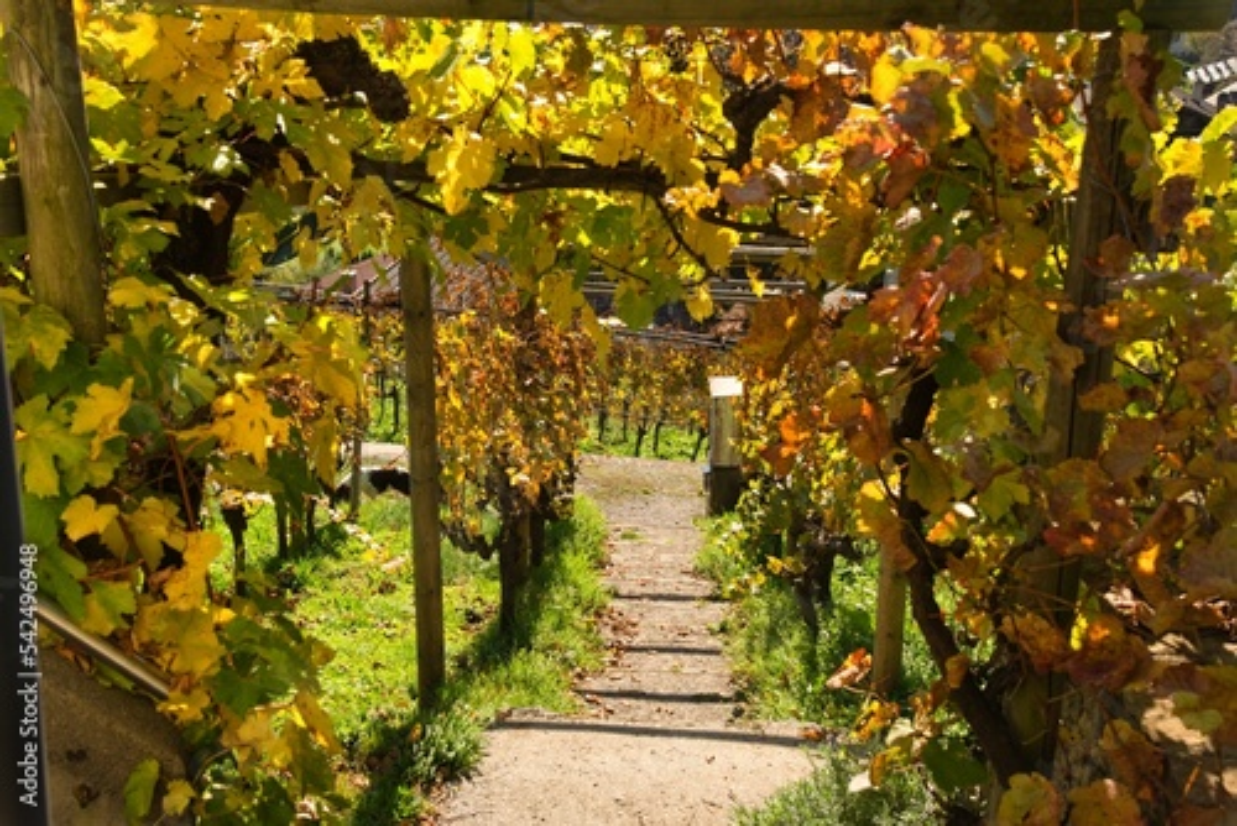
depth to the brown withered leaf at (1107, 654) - 343.9 cm
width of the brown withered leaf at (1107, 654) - 14.9 cm
